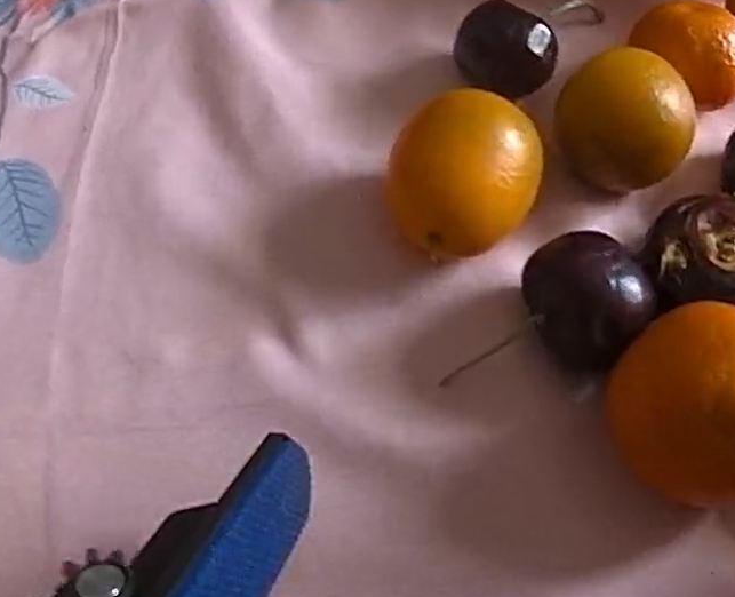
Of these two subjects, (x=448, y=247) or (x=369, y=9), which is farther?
(x=369, y=9)

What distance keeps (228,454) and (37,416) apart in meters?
0.05

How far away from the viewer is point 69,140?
20.2cm

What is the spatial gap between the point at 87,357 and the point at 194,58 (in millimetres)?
101

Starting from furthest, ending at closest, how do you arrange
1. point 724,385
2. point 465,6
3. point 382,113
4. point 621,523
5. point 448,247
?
point 465,6 → point 382,113 → point 448,247 → point 621,523 → point 724,385

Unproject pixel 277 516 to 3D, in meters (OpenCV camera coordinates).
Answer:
(-0.015, 0.034, 0.107)

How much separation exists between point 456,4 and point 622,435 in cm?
15.4

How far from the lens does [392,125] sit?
7.60 inches

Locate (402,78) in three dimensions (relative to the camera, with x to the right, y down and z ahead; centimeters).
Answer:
(0.9, -6.5, 20.2)

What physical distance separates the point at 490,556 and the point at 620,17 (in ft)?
0.57

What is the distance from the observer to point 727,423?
11.1cm

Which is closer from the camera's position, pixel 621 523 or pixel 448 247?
pixel 621 523

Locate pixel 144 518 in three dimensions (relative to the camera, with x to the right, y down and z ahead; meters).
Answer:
(-0.051, 0.048, 0.146)

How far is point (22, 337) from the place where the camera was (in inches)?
6.72

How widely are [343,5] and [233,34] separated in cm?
3.8

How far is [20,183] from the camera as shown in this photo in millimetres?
196

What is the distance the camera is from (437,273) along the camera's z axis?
0.17m

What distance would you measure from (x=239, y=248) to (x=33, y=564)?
9.4cm

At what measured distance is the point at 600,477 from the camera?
0.14 meters

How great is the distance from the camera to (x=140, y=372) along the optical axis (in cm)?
16.4

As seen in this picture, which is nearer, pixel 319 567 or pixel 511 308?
pixel 319 567

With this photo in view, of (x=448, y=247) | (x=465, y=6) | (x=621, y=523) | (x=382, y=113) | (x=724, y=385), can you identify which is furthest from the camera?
(x=465, y=6)

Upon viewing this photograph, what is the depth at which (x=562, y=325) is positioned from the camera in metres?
0.14
